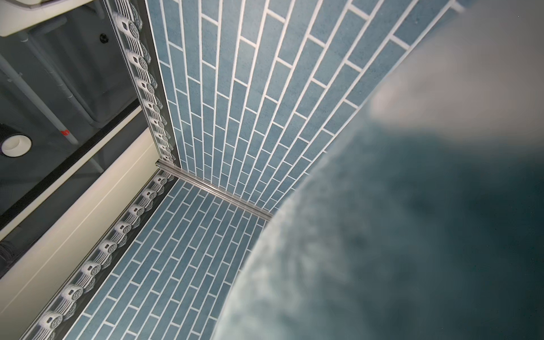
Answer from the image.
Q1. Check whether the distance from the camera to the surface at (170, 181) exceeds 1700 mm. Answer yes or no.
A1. no

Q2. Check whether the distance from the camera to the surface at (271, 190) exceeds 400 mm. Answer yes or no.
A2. yes

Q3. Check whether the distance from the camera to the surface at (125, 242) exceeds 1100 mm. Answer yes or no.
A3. no

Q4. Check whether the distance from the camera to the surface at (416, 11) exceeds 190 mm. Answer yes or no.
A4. yes

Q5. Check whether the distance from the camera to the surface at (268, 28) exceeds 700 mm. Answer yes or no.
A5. no

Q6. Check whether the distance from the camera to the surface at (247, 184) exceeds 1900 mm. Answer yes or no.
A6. no

